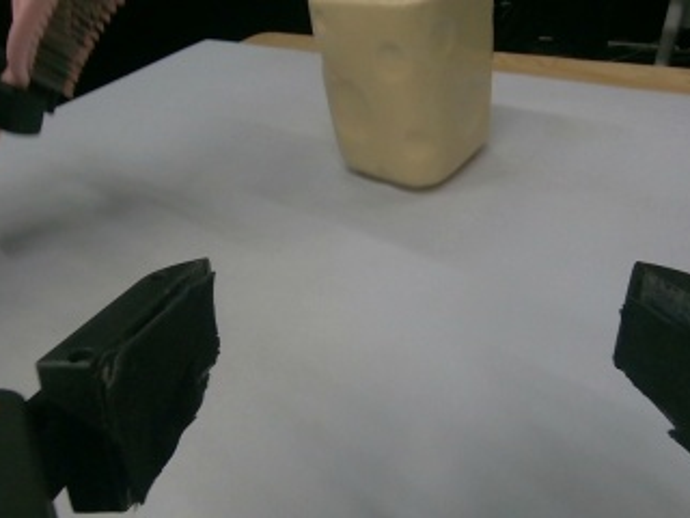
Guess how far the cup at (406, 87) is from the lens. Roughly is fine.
Somewhere near 24 cm.
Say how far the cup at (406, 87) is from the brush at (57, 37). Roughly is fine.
Around 16 cm.
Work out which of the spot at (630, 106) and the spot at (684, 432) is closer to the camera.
I'd say the spot at (684, 432).
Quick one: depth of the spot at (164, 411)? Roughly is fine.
7 cm.
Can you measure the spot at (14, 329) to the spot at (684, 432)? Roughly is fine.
It's about 30 cm.
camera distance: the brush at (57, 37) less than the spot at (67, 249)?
yep
